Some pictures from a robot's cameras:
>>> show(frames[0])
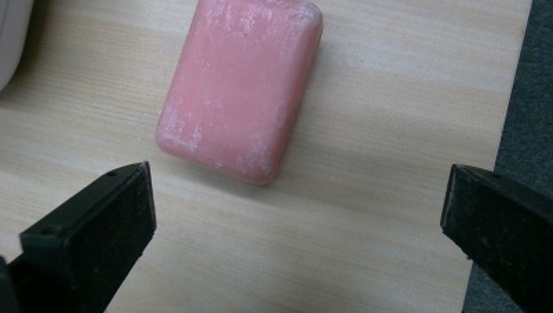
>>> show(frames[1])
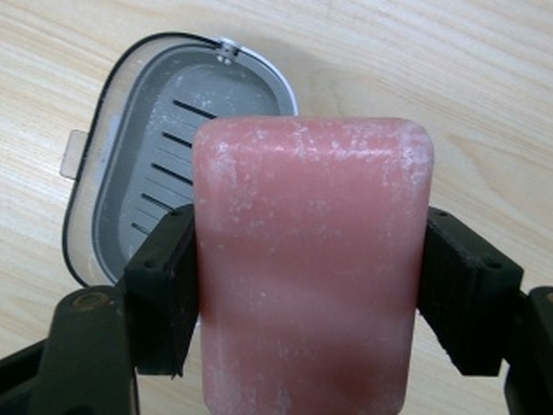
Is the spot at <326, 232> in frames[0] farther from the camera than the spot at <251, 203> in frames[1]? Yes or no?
yes
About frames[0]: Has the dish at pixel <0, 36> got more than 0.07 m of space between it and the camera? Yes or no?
yes
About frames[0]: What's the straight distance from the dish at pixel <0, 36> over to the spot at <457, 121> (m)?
approx. 0.208 m
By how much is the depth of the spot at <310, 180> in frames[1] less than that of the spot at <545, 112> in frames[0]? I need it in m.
0.601 m
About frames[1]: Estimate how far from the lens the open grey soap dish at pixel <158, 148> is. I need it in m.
approx. 0.186 m
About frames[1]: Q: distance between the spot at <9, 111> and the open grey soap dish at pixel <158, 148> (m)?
approx. 0.103 m
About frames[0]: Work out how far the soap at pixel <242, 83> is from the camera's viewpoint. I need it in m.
approx. 0.119 m
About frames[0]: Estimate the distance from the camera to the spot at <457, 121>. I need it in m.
approx. 0.136 m
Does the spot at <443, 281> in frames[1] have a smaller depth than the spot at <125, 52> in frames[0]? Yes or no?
yes
